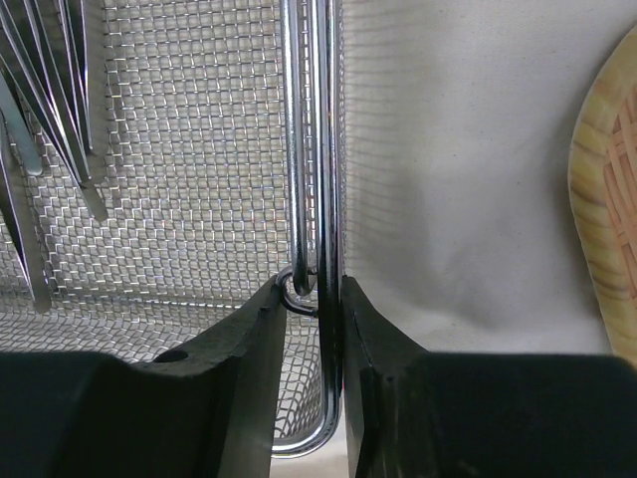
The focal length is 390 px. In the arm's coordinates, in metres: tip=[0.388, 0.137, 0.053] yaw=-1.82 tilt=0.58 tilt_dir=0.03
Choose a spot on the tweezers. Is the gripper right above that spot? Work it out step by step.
Tweezers: at (14, 203)
Spot straight below the gripper: (312, 285)
Offset right in the picture ≈ -0.160 m
Offset up in the picture ≈ 0.019 m
Picture right, in the arm's axes = (cos(yaw), sin(yaw)) = (cos(-1.82), sin(-1.82)) = (-0.247, -0.969)
Picture up, in the arm's axes = (-sin(yaw), cos(yaw)) = (0.969, -0.247)
Move = offset right · picture right + offset up · picture up = -0.160 · (-0.247, -0.969) + 0.019 · (0.969, -0.247) = (0.058, 0.150) m
New position = tip + move = (0.388, 0.137) + (0.058, 0.150) = (0.446, 0.287) m
Distance to move = √(0.058² + 0.150²) = 0.161 m
Lined up (within 0.02 m)? 0.161 ≥ 0.02, so no
